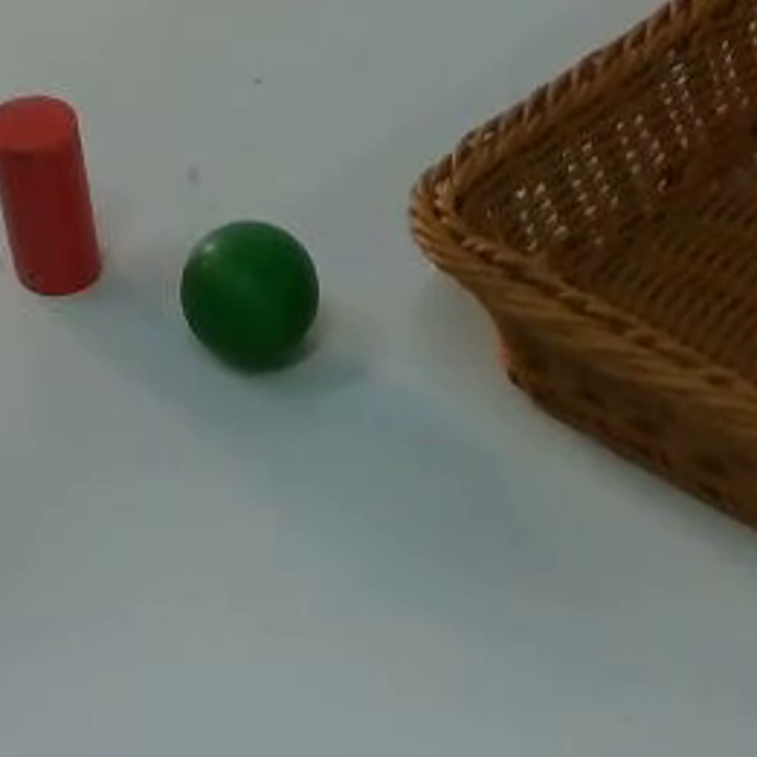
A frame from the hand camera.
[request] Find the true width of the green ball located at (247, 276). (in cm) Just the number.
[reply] 4.2
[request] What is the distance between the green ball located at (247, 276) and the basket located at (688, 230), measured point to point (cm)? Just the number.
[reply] 15.3
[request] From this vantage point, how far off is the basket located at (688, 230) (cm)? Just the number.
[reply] 58.6
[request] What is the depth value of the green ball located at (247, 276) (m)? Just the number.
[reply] 0.535
